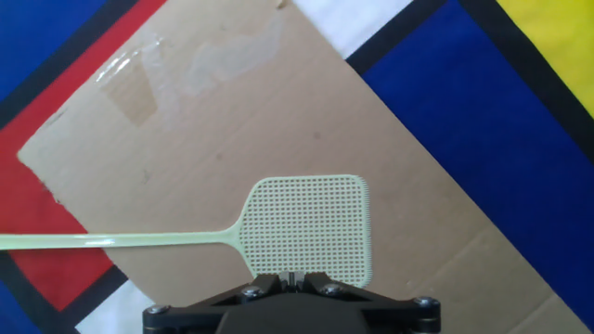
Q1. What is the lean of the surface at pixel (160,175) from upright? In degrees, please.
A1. 90

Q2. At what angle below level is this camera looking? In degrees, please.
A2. 85

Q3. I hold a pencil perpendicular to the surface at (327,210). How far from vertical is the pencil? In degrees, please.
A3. 2

